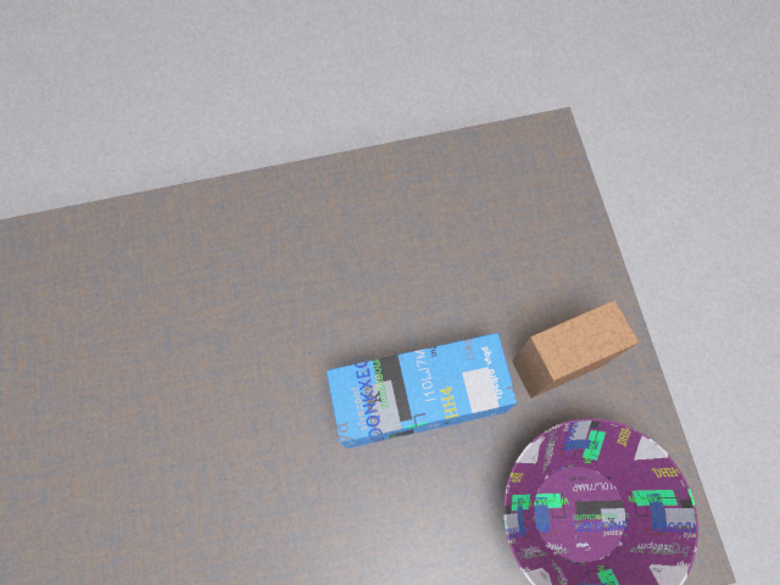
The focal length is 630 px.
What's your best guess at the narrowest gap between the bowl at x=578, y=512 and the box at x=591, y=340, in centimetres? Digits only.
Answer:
4.0
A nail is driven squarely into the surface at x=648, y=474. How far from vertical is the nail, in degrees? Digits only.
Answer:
61
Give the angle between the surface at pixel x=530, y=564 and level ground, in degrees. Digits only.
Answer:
62
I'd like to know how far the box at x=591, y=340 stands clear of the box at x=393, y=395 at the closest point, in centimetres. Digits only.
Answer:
2.3
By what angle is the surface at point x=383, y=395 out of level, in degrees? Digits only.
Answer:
0
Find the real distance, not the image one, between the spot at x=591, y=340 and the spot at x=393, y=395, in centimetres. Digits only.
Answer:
20.8
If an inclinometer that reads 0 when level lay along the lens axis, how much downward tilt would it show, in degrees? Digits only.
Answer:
72
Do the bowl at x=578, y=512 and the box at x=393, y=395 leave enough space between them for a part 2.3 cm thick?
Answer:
Yes.
